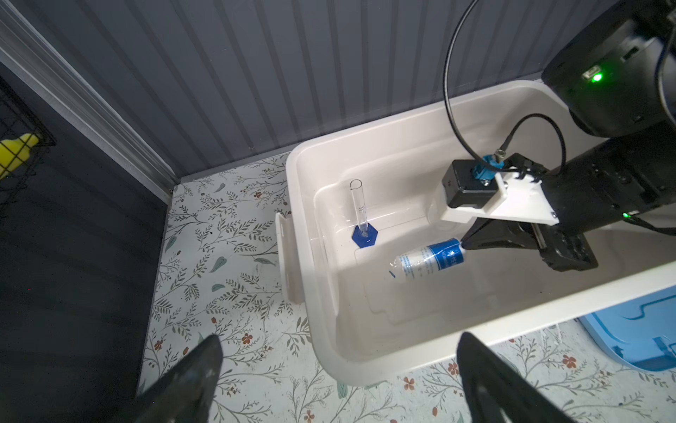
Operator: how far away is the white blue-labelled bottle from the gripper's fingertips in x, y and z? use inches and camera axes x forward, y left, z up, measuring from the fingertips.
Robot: (8.1, -4.9, -0.1)
